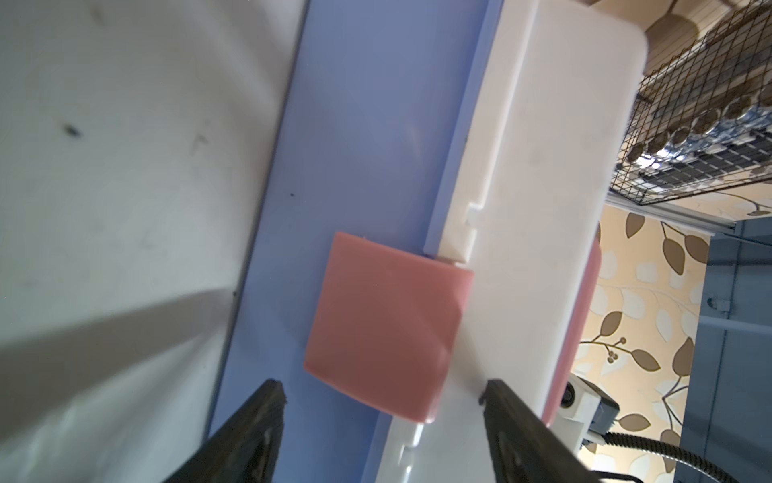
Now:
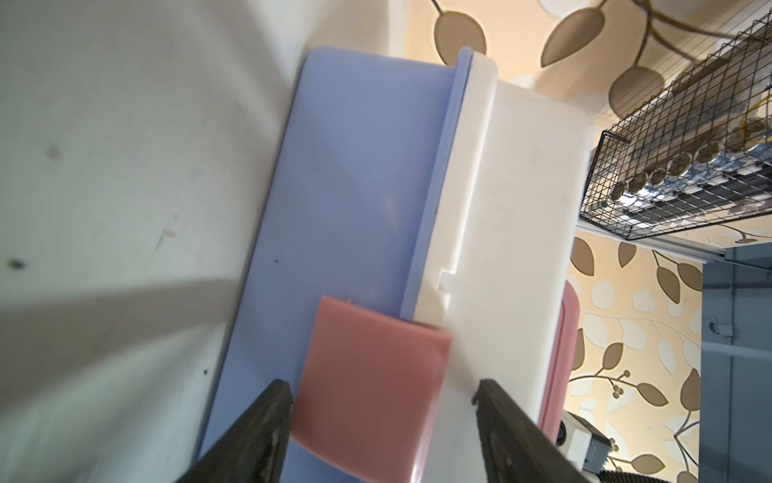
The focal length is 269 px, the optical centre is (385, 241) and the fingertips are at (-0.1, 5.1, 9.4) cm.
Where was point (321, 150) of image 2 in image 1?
[341, 73]
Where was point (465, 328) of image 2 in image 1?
[488, 268]
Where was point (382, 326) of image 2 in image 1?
[401, 260]
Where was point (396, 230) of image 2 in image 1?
[419, 165]
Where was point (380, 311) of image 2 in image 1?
[399, 248]
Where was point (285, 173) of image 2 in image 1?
[302, 95]
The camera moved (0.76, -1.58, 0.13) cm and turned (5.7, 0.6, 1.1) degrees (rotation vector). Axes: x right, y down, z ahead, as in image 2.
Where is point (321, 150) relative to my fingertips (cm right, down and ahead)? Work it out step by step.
Match in image 1: (341, 73)
Lens distortion: small, but non-square pixels can throw off triangulation
Depth ≈ 11.2 cm
Right of the camera ≈ -2.7 cm
Down from the camera ≈ -3.5 cm
From the fingertips = (right, down, depth) - fingertips = (-2.7, -3.5, 11.2) - (-0.1, 5.1, 9.4) = (-2.6, -8.6, 1.8) cm
Between the fingers? no
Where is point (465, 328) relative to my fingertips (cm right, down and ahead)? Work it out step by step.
Match in image 1: (488, 268)
Lens distortion: small, but non-square pixels can throw off triangulation
Depth ≈ 9.6 cm
Right of the camera ≈ 2.8 cm
Down from the camera ≈ 2.9 cm
From the fingertips = (right, down, depth) - fingertips = (2.8, 2.9, 9.6) - (-0.1, 5.1, 9.4) = (2.9, -2.2, 0.2) cm
Between the fingers? no
